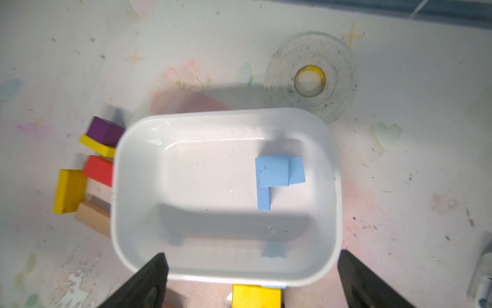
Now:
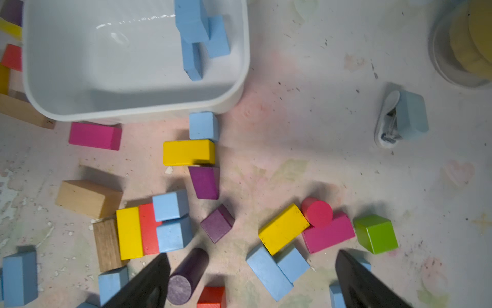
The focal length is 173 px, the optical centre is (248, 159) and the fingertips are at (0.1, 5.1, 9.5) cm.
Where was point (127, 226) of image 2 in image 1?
out of view
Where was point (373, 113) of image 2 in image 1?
[467, 267]
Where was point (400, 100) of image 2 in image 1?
out of view
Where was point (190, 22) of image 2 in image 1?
[273, 177]
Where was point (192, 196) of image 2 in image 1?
out of view
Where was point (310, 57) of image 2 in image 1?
[391, 192]
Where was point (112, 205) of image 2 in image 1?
out of view
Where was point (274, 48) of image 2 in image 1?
[350, 178]
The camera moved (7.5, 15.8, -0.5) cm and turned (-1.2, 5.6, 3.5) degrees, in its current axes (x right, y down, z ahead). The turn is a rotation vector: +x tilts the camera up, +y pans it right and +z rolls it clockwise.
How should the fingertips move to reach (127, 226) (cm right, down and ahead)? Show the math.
Same point in image 1: out of view, so can't triangulate
Depth by eye ≈ 22.3 cm
Right of the camera ≈ -15.6 cm
Down from the camera ≈ 8.0 cm
Offset = (right, down, depth) - fingertips = (-15.6, 8.0, 22.3) - (0.1, 5.1, 9.5) = (-15.7, 2.9, 12.8) cm
If I closed now, would that point be between the fingertips? no
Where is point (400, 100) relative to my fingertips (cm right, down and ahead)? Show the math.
Same point in image 1: out of view, so can't triangulate
Depth by eye ≈ 21.0 cm
Right of the camera ≈ 18.4 cm
Down from the camera ≈ -6.8 cm
Offset = (right, down, depth) - fingertips = (18.4, -6.8, 21.0) - (0.1, 5.1, 9.5) = (18.3, -11.9, 11.5) cm
If I closed now, would that point be between the fingertips? no
